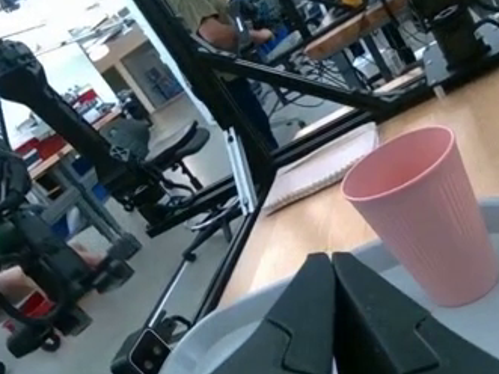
how far away is the cup near (407,190) from the camera in this shot
Answer in a sentence.
It's roughly 11 inches from the lens.
So how long's the cup near (407,190)? Tell me briefly.
Probably 5 inches.
